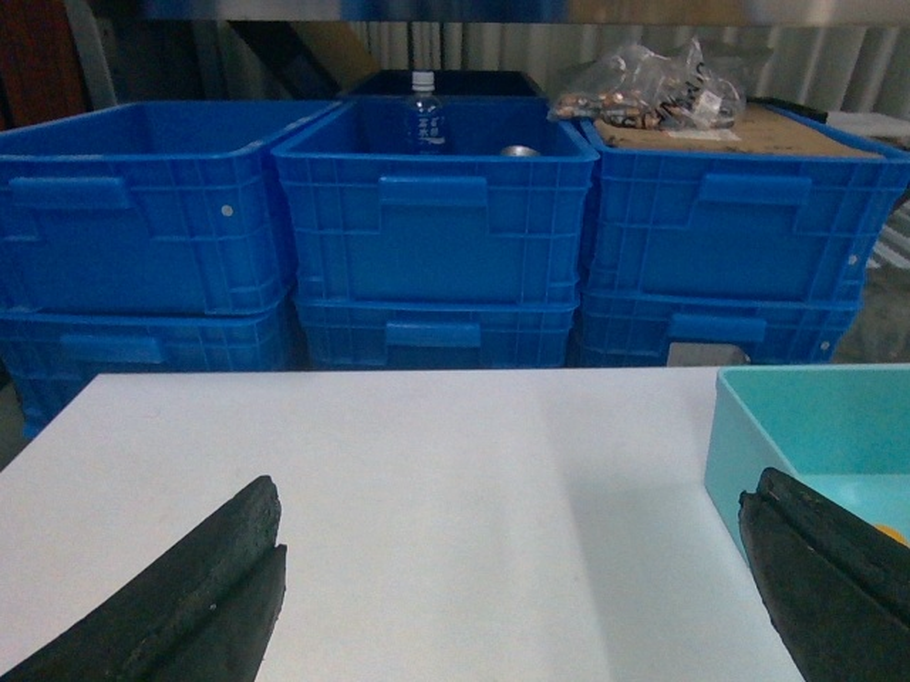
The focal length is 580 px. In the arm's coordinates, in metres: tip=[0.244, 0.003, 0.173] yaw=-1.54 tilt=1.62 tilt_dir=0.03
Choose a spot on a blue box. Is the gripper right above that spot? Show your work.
Blue box: at (775, 412)
Spot straight below the gripper: below the image
Offset right in the image ≈ 0.227 m
Offset up in the image ≈ 0.284 m
Image right, in the arm's axes = (cos(yaw), sin(yaw)) = (cos(-1.54), sin(-1.54)) = (0.031, -1.000)
Image up, in the arm's axes = (-sin(yaw), cos(yaw)) = (1.000, 0.031)
Move = offset right × image right + offset up × image up = 0.227 × (0.031, -1.000) + 0.284 × (1.000, 0.031) = (0.291, -0.218) m
Goal = tip + move = (0.244, 0.003) + (0.291, -0.218) = (0.535, -0.215) m
Distance to move = √(0.291² + (-0.218)²) = 0.364 m
Lined up (within 0.02 m)? 0.364 ≥ 0.02, so no
